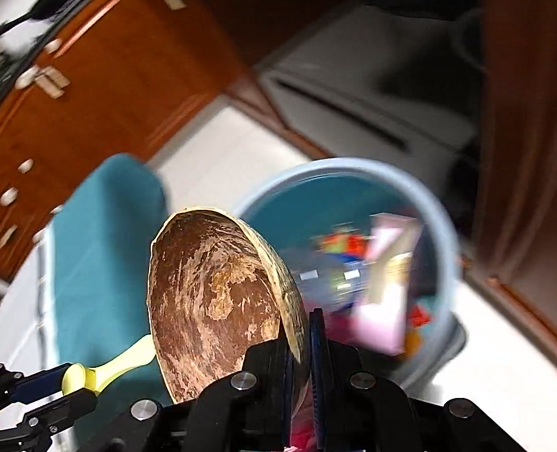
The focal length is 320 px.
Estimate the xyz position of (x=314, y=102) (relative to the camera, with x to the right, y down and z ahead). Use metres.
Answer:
(0.062, -0.220, 0.537)

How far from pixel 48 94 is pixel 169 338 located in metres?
1.104

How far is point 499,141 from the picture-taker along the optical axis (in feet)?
0.724

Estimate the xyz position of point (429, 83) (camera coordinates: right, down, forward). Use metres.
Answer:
(0.138, -0.135, 0.254)

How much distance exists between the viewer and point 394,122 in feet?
1.207

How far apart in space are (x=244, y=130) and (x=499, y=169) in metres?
0.994

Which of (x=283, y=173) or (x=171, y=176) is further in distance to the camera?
(x=171, y=176)

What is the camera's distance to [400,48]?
0.246 meters

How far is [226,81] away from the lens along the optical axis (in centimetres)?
94.7

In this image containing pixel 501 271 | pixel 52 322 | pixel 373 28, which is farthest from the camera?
pixel 501 271

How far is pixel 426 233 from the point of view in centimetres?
23.9

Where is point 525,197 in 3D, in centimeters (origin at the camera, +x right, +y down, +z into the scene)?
(23.3, -3.1, 23.8)

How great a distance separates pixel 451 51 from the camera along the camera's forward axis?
0.198 m

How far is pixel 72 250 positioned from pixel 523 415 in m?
0.795

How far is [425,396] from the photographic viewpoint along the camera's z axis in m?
0.494

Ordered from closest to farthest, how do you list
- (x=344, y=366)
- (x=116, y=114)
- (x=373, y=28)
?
(x=344, y=366) → (x=373, y=28) → (x=116, y=114)

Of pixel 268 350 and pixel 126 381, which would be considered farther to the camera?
pixel 126 381

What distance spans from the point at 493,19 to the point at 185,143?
4.114 feet

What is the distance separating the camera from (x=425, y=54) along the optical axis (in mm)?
226

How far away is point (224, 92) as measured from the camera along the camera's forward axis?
43.96 inches

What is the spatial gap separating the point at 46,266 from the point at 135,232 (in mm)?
182

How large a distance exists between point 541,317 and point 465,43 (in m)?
0.423

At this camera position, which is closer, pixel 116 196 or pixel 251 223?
pixel 251 223
